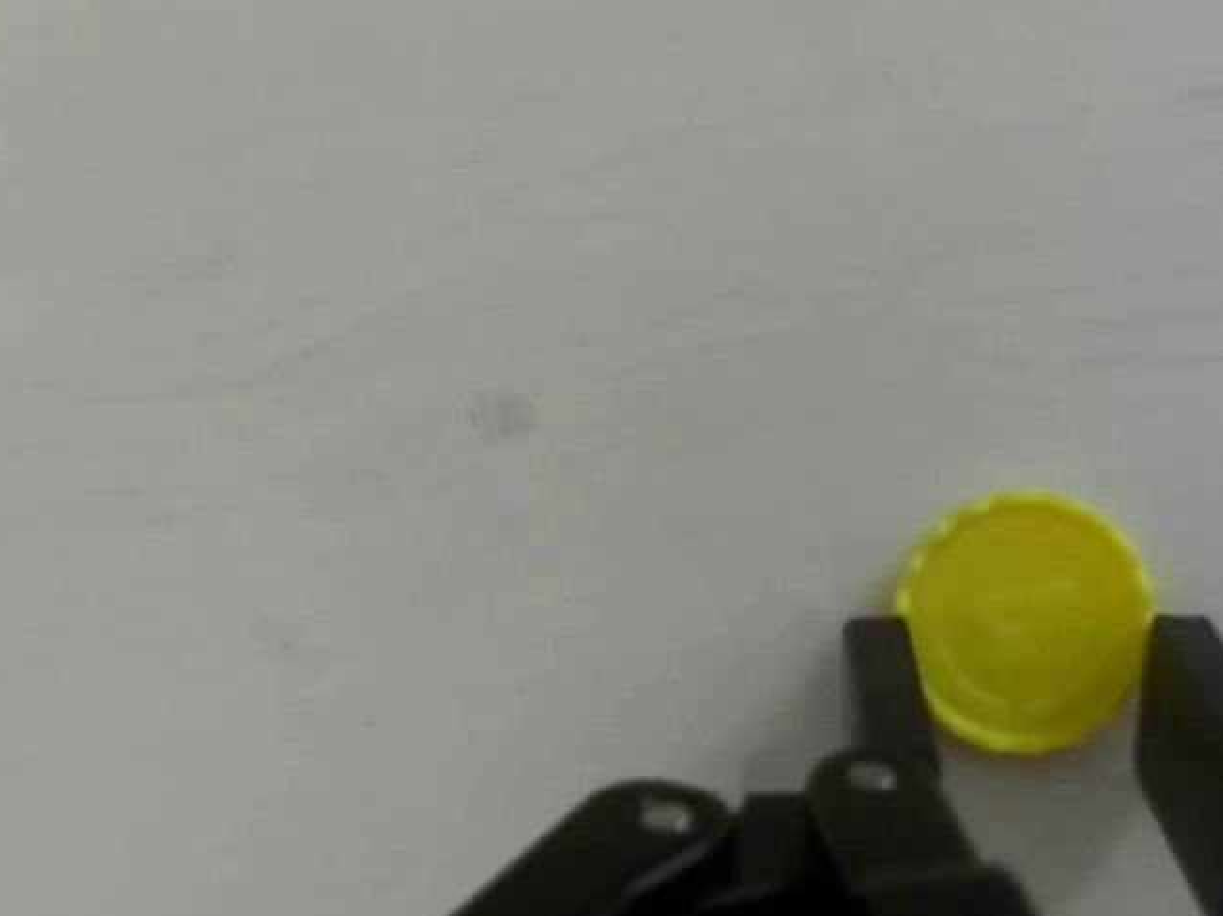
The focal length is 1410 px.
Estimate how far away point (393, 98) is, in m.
0.170
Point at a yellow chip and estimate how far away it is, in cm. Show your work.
Location: (1026, 581)
Edge pixels: (988, 499), (1074, 743)
Span in pixels = sqrt((1074 - 988)^2 + (743 - 499)^2) = 259 px
True span ≈ 3.1 cm
Depth = focal length * true span / span in pixels = 1410 * 3.1 / 259 = 16.9 cm
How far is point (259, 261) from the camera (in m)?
0.170
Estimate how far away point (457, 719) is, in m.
0.173
